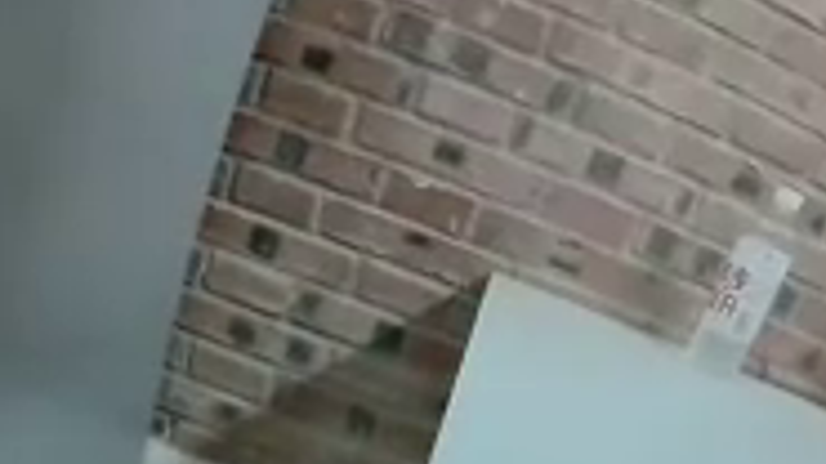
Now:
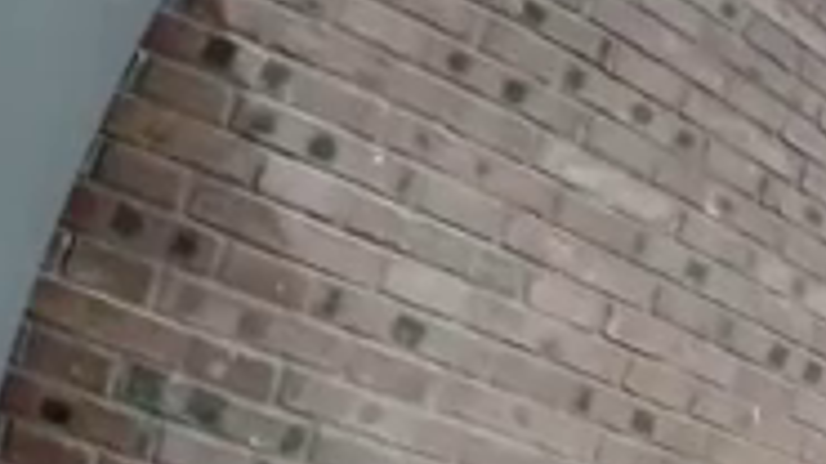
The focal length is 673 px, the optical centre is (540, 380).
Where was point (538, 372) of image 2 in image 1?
[819, 52]
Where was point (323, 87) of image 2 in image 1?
out of view
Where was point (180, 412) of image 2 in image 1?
[445, 61]
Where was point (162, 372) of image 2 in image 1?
[429, 20]
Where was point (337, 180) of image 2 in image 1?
out of view
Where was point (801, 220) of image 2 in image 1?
out of view
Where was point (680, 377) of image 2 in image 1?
out of view
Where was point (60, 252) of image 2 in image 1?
out of view
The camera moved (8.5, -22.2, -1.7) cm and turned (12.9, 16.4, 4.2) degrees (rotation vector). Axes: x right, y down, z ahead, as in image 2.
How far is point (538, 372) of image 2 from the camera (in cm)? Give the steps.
Same point in image 1: (819, 52)
Lens distortion: too large to triangulate
Depth ≈ 89.1 cm
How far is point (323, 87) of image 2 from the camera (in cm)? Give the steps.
Same point in image 1: out of view, so can't triangulate
Depth ≈ 76.2 cm
